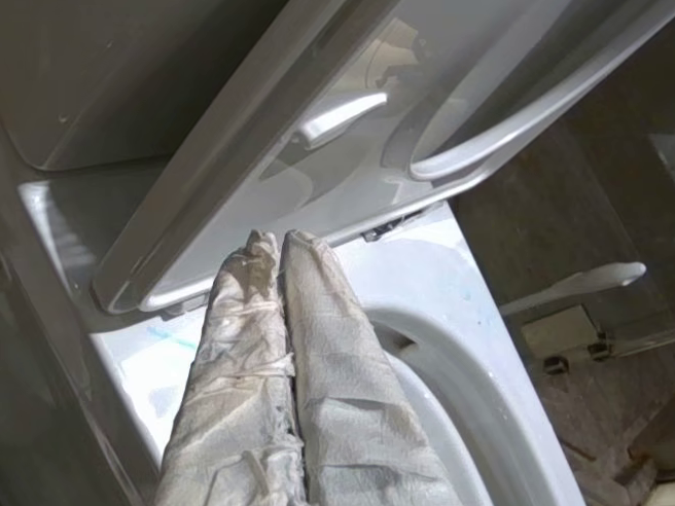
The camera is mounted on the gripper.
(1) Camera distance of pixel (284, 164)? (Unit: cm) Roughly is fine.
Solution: 29
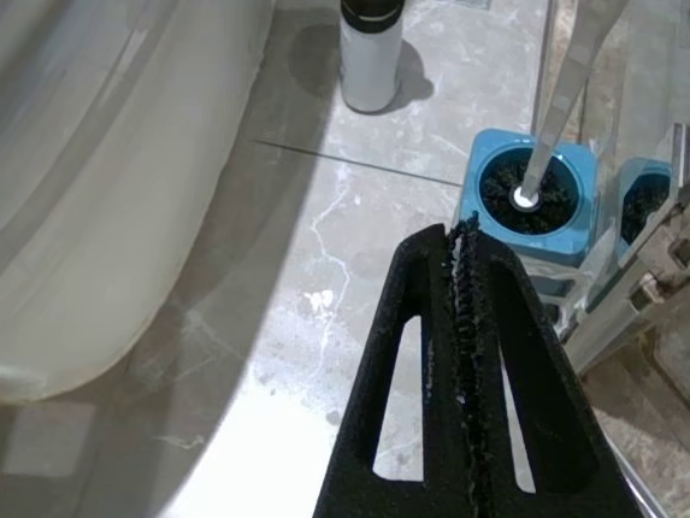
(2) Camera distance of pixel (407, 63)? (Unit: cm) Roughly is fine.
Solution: 83
